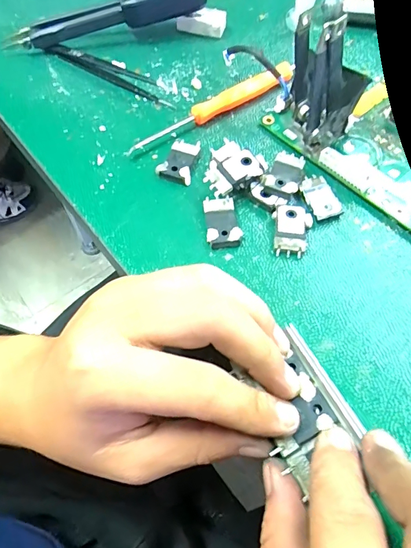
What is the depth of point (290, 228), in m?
0.220
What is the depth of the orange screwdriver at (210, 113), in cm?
26.5
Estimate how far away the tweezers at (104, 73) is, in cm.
28.4
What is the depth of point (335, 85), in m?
0.217
